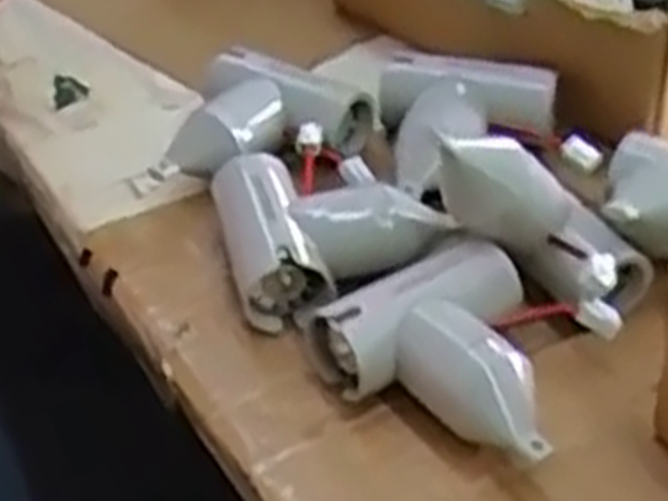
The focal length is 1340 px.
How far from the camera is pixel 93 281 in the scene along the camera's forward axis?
21.82 inches

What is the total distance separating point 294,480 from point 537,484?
80 mm

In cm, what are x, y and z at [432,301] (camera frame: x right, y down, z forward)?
(3.4, 1.8, 48.4)

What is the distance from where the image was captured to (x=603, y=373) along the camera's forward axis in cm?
50.0

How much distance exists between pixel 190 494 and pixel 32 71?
23.8cm

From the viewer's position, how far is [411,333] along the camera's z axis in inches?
18.53

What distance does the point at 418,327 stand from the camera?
0.471 m

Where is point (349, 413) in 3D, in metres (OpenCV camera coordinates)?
(0.005, 0.057, 0.480)

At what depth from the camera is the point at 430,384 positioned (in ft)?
1.519

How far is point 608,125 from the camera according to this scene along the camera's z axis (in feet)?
1.956

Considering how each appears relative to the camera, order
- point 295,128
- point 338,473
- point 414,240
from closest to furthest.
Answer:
point 338,473 → point 414,240 → point 295,128

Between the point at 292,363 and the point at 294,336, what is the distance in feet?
0.051

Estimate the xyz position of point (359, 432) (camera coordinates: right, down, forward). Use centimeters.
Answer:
(0.9, 6.3, 47.4)

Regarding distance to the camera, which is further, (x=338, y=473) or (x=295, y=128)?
(x=295, y=128)

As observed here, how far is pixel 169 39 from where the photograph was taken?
29.27 inches

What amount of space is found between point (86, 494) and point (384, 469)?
0.286 metres

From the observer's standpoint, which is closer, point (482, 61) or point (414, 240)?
point (414, 240)

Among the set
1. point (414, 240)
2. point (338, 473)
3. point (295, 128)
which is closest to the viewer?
point (338, 473)

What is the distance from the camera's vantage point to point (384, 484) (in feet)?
1.499

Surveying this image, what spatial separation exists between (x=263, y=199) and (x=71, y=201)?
4.45 inches

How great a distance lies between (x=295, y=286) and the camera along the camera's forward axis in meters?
0.511

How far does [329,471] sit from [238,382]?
5.3cm
